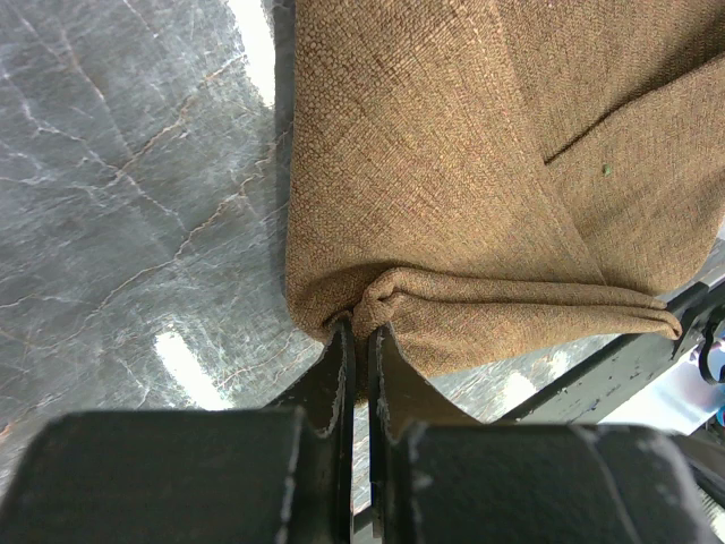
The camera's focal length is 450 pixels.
(1) Is the camera closer to the spot at (80, 341) than to the spot at (542, 229)?
Solution: yes
(2) Next, the distance between the spot at (542, 229) and the spot at (657, 52).
Solution: Straight line: 0.075 metres.
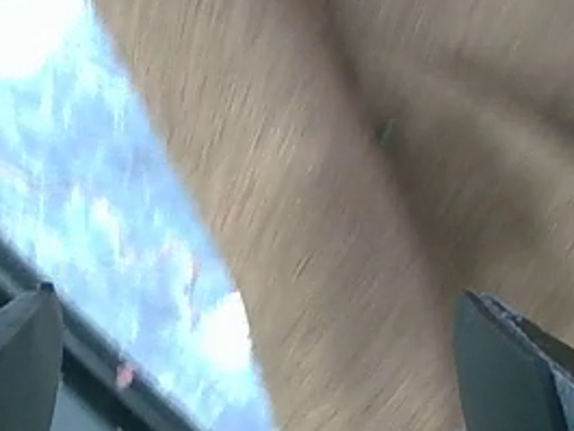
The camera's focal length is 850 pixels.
(3) Next, the distance between the spot at (566, 61) and the spot at (490, 137).
Solution: Straight line: 0.027 metres.
